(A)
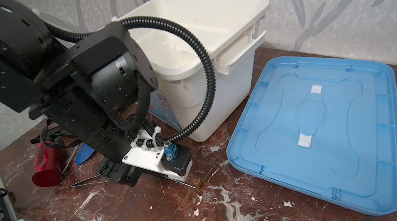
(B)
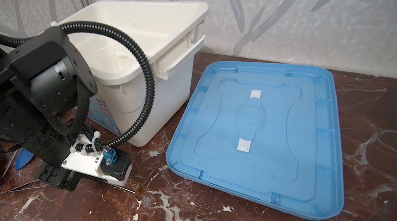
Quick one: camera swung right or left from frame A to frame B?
right
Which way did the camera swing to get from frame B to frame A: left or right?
left
